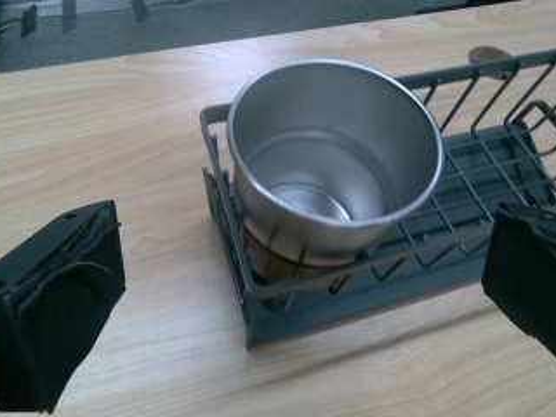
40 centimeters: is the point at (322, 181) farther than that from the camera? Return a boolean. False
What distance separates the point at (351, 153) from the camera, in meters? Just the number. 0.186
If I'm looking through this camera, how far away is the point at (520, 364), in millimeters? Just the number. 230
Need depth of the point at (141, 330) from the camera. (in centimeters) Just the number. 21.9
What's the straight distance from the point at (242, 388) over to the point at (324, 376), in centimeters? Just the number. 4.7
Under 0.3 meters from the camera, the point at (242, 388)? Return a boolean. True
